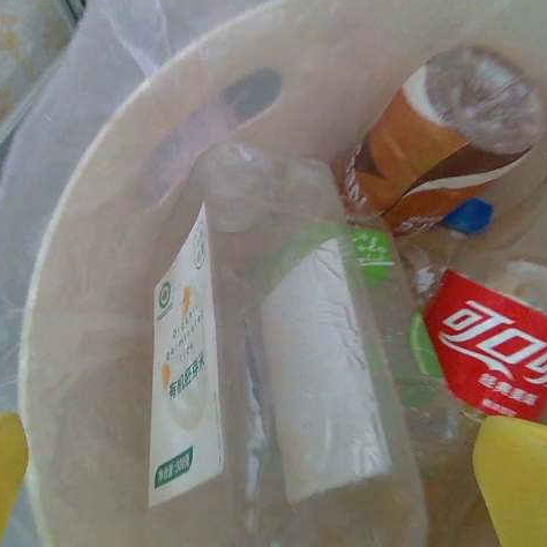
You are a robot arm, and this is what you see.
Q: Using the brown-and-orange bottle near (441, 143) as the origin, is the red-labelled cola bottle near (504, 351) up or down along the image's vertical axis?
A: Down
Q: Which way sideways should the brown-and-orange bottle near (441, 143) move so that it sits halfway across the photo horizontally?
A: Left
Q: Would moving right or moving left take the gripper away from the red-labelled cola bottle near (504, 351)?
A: Left
